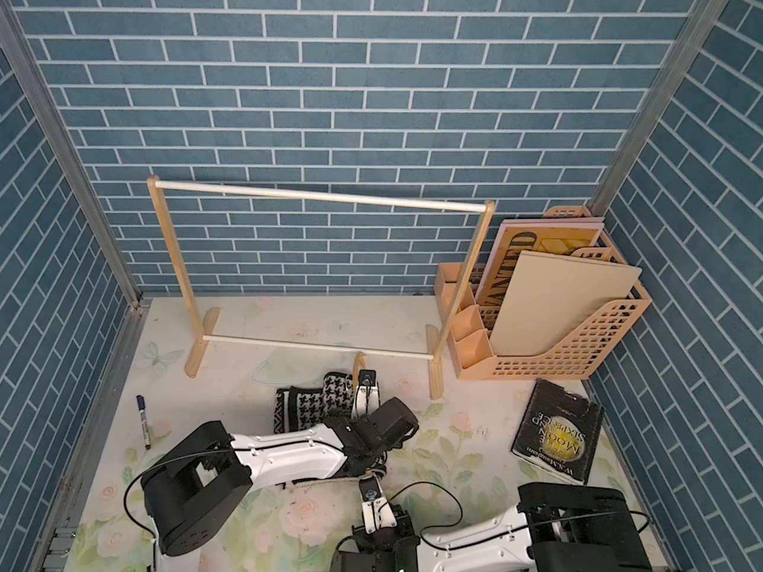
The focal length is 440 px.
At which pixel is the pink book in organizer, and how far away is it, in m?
(514, 237), 0.969 m
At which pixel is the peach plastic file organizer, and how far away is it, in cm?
(553, 306), 95.4 cm
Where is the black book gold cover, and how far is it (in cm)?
(558, 429), 95.7 cm
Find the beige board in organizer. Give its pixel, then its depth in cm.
(551, 291), 92.8 cm
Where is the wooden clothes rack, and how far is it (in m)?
(205, 328), 1.120 m
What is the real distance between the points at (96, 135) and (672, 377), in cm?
125.3
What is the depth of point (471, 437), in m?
0.960
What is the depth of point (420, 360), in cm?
108.0
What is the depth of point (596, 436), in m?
0.952
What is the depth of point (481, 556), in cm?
50.5
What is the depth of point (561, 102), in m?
0.875
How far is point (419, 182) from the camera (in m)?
1.005
